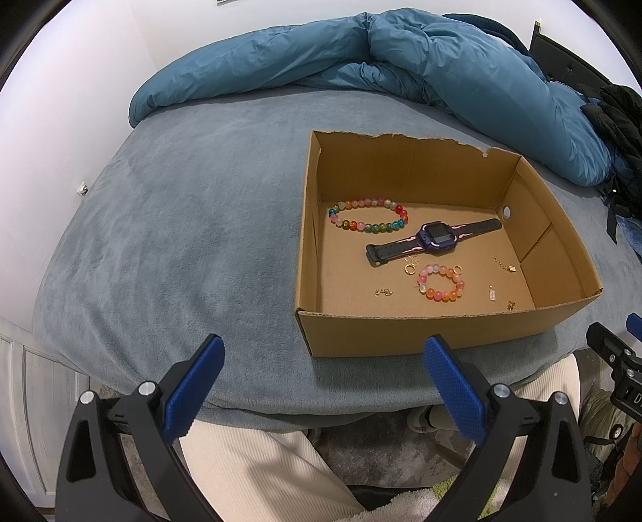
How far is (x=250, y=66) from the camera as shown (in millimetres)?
482

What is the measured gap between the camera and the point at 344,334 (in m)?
0.16

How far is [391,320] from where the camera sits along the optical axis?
13.8 centimetres

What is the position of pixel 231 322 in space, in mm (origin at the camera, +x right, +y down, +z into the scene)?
(-95, 55, 247)

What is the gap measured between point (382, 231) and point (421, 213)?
71mm

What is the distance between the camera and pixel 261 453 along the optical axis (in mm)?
222

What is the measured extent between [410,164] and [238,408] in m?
0.35

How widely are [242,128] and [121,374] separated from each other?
1.733ft

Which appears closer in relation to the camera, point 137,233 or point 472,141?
point 137,233

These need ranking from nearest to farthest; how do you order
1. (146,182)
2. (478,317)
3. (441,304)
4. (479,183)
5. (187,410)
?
1. (187,410)
2. (478,317)
3. (441,304)
4. (479,183)
5. (146,182)

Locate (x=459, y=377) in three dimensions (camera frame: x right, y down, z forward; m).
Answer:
(0.051, 0.039, 0.074)

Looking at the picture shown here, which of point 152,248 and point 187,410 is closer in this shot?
point 187,410

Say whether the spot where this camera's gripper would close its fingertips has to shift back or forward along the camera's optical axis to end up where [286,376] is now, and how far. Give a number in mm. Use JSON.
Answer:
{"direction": "forward", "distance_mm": 92}

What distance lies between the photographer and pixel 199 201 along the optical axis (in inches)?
13.84

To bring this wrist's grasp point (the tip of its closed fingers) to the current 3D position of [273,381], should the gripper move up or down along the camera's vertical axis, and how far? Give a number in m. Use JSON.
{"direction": "down", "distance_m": 0.073}

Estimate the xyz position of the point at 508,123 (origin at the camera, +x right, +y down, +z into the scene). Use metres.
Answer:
(0.405, -0.320, 0.345)

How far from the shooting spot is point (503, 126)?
1.191 feet

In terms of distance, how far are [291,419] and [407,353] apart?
14.9cm

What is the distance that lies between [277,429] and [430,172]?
37.1 cm

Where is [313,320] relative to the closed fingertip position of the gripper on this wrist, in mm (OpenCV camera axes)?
(-4, -5, 13)

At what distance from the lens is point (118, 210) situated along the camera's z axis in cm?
35.8

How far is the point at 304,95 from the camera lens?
556 mm

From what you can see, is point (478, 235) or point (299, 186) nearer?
point (478, 235)

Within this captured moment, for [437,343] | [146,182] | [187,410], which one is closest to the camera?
[187,410]

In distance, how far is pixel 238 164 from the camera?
398 millimetres

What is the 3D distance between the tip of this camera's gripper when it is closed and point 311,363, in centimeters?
11.1

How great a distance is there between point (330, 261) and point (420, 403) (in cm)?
18.6
